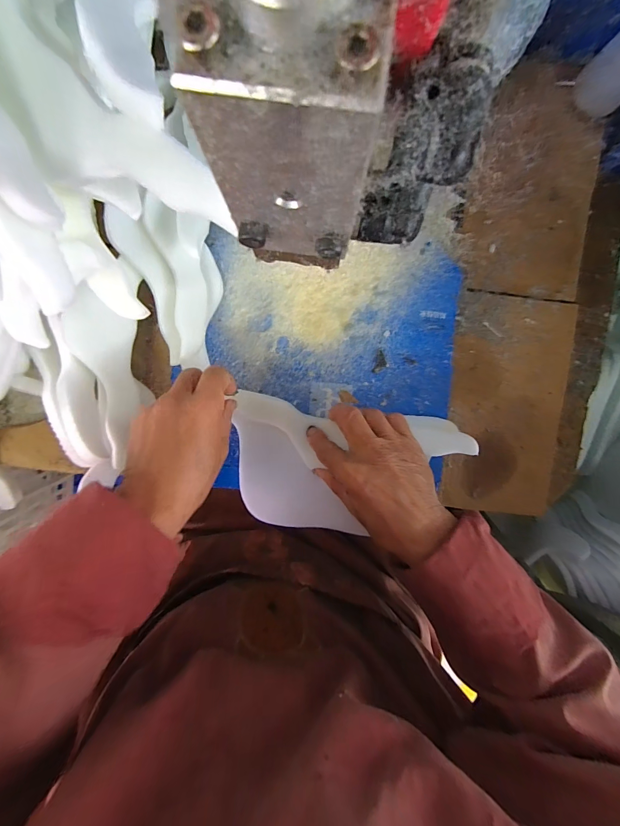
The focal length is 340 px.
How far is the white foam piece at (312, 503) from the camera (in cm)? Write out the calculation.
Edge pixels: (232, 418), (478, 453)
True size ~ 27.1 cm
Size in pixels = sqrt((478 - 232)**2 + (453 - 418)**2) = 248 px
Depth = focal length * true size / size in pixels = 340 * 27.1 / 248 = 37.2 cm
